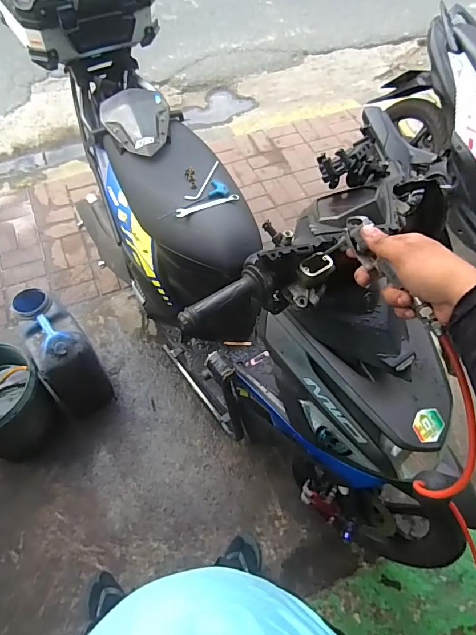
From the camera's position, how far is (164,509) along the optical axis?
134.7cm

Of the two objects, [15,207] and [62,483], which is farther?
[15,207]

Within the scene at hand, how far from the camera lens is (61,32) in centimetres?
108.6

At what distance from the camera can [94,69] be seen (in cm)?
125.3

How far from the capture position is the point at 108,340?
1717 mm

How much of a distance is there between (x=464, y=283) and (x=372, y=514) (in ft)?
2.947

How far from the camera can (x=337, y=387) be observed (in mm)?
732

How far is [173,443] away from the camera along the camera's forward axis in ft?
4.818

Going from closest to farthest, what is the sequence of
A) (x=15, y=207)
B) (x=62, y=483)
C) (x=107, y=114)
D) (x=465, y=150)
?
(x=107, y=114), (x=62, y=483), (x=465, y=150), (x=15, y=207)

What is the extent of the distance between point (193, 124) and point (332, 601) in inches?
96.22

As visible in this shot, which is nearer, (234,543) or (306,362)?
(306,362)

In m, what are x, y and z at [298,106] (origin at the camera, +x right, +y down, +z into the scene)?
(0.394, -1.391, 2.578)

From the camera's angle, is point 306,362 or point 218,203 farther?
point 218,203

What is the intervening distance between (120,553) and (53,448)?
427 millimetres

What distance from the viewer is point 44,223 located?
2016 mm

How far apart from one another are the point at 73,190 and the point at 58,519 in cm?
159.2

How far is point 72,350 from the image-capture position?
1.254m

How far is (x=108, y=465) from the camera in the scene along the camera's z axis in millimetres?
1415

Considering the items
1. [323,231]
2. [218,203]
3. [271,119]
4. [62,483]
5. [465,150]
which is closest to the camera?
[323,231]

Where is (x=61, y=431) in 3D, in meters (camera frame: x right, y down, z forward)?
(-0.629, 0.402, 1.426)

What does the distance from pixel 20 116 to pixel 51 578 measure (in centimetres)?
241.3

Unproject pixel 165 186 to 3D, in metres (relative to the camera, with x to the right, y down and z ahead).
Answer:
(-0.203, -0.363, 1.082)

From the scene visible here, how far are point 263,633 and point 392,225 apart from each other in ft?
1.832
